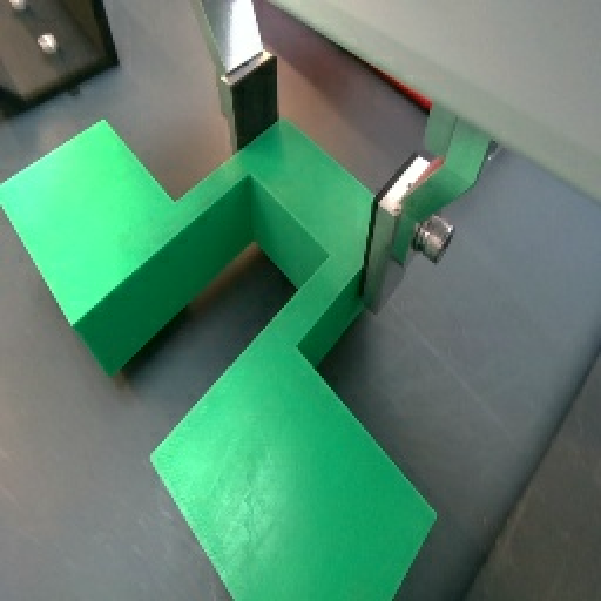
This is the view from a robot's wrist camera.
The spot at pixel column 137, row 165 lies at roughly 15.3 cm from the camera.
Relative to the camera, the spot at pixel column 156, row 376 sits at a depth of 14.4 cm.
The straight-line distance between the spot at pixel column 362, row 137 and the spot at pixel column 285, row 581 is 17.5 cm.
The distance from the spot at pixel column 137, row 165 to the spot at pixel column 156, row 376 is 6.7 cm.
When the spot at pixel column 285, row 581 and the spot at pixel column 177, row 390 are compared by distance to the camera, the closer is the spot at pixel column 285, row 581.
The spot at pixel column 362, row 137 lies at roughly 20.9 cm from the camera.
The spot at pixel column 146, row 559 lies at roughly 11.7 cm from the camera.
